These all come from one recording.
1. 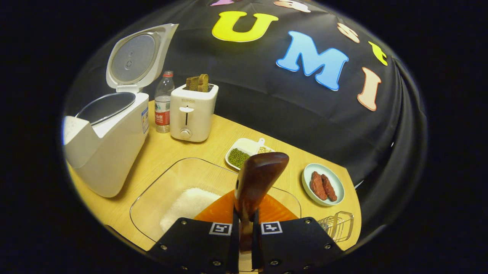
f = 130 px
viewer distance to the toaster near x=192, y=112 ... 28.7 cm
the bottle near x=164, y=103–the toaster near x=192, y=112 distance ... 10.9 cm
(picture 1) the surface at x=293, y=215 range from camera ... 8.1 cm
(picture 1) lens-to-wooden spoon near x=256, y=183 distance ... 7.4 cm
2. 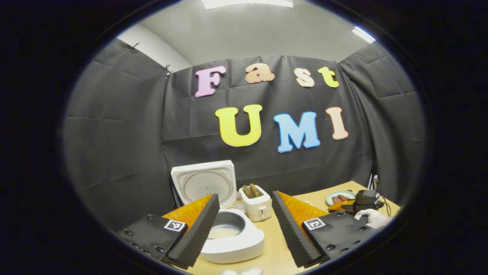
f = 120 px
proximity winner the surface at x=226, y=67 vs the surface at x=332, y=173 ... the surface at x=332, y=173
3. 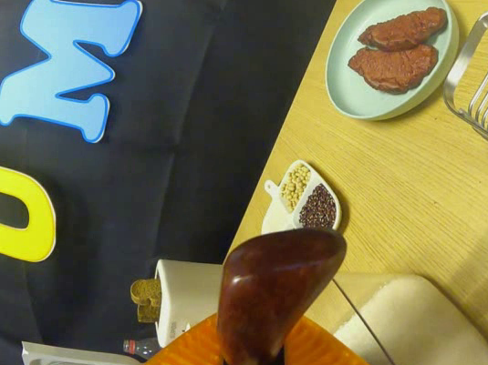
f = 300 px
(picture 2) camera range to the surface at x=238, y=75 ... 95.1 cm
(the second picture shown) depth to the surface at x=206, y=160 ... 88.5 cm
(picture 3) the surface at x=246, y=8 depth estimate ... 50.6 cm
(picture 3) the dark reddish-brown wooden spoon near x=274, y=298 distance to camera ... 7.3 cm
